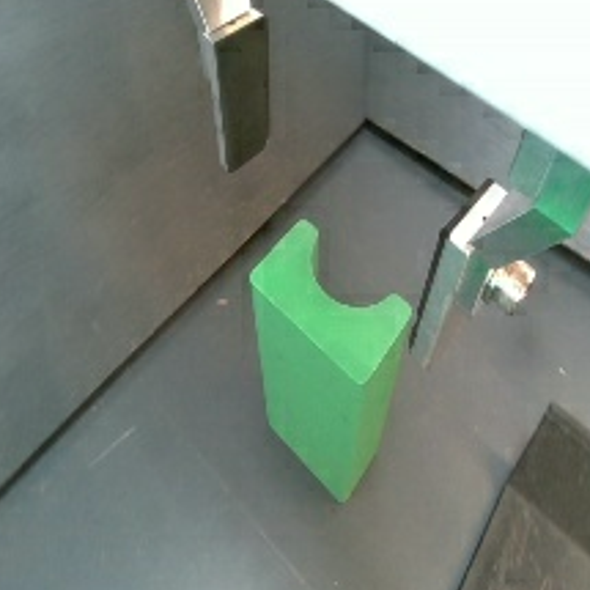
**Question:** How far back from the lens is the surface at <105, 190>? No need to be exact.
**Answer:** 26 cm

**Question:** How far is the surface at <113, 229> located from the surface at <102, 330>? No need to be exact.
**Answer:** 5 cm

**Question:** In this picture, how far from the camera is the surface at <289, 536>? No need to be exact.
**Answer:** 22 cm

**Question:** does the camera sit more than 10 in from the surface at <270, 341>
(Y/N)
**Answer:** N

